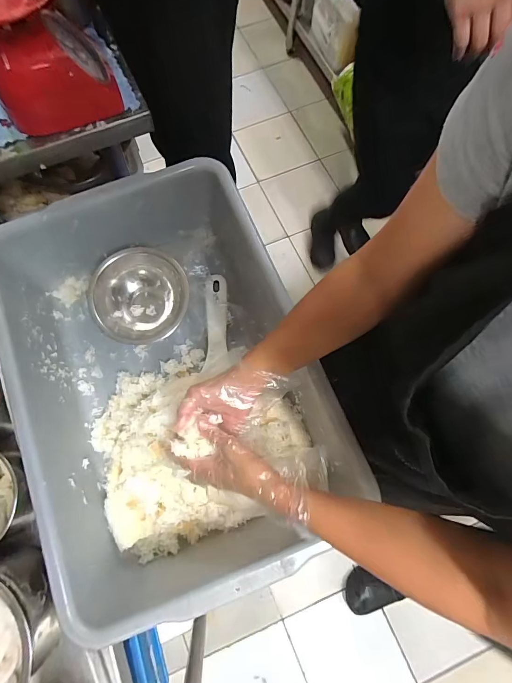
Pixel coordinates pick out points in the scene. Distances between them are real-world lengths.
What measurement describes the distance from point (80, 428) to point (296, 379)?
1.290ft

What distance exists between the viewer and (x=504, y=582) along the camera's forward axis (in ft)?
0.915

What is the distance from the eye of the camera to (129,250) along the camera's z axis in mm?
588

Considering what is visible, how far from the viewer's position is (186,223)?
666 mm

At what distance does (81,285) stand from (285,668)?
1.268 metres

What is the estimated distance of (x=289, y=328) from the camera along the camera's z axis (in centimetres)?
40.5

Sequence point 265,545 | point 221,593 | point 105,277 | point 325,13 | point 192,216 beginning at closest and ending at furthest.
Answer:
point 221,593
point 265,545
point 105,277
point 192,216
point 325,13

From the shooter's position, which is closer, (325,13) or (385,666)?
(385,666)

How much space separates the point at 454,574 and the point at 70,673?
0.498 meters

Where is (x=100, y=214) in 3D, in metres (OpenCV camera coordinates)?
(-0.270, -0.218, 0.553)

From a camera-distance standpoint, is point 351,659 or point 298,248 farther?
point 298,248

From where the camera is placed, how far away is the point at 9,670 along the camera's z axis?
324 millimetres

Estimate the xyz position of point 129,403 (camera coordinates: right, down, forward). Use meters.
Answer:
(-0.232, 0.111, 0.589)

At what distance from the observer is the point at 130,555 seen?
1.757ft

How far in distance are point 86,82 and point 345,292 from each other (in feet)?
1.729

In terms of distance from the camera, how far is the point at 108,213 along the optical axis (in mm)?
561

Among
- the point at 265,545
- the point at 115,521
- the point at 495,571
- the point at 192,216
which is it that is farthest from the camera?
the point at 192,216

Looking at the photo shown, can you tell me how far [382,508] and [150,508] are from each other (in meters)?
0.338

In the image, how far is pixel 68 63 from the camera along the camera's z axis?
463 millimetres

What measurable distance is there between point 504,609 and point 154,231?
676 millimetres

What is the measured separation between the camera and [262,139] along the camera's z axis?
5.233 feet

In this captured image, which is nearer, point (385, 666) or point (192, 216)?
point (192, 216)

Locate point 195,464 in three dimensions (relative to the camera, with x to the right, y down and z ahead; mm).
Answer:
(-80, 156, 426)
